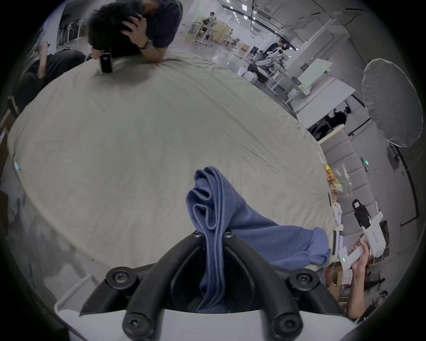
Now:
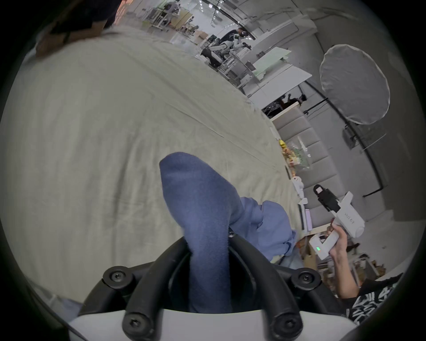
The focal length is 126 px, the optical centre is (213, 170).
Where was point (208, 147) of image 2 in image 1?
[269, 181]
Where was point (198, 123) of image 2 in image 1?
[263, 161]
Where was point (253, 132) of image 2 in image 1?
[302, 161]
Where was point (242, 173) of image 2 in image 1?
[291, 201]
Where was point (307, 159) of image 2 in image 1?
[348, 186]
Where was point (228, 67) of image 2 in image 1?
[275, 82]
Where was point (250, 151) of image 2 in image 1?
[299, 181]
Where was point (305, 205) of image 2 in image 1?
[340, 232]
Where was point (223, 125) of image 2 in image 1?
[280, 159]
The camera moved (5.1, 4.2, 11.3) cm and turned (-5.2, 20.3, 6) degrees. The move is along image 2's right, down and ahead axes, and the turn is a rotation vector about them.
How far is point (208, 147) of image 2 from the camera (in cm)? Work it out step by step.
Match in image 1: (269, 181)
Lens distortion: too large to triangulate
Depth by eye ≈ 29.3 cm
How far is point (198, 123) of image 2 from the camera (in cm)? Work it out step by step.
Match in image 1: (263, 161)
Lens distortion: small
With the camera's turn undone = (263, 161) rotated by (5.2, -20.3, -6) degrees = (215, 148)
Disparity in y = 148 - 123 = 25 px
Pixels from centre = 148 - 170 = -22 px
Depth = (focal length · move down - pixels from centre · move ahead) / disparity = (126 · 4.2 - (-22) · 11.3) / 25 = (529.2 - (-248.6)) / 25 = 777.8 / 25 = 31.1 cm
